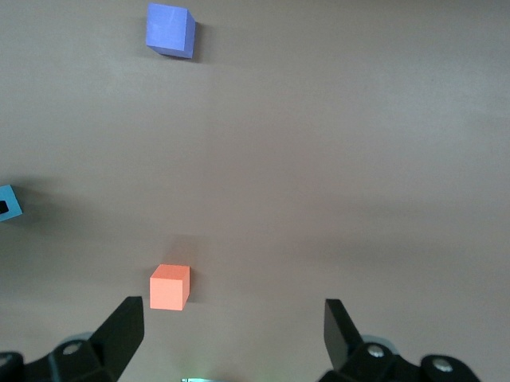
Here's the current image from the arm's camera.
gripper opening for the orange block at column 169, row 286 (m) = 0.076
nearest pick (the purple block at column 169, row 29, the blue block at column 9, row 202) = purple block
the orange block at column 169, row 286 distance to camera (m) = 0.562
